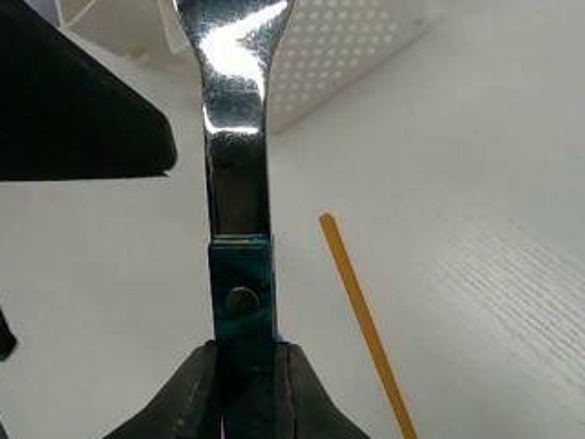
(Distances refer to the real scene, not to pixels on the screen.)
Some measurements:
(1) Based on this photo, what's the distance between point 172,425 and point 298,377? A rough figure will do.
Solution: 3 cm.
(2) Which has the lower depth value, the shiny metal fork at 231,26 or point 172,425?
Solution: Point 172,425.
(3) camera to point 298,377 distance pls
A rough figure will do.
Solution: 12 cm.
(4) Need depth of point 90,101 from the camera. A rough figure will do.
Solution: 16 cm.
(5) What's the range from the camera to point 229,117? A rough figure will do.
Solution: 13 cm.
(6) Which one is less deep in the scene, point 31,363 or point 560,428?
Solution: Point 560,428.
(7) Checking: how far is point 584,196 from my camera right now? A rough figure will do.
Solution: 35 cm.
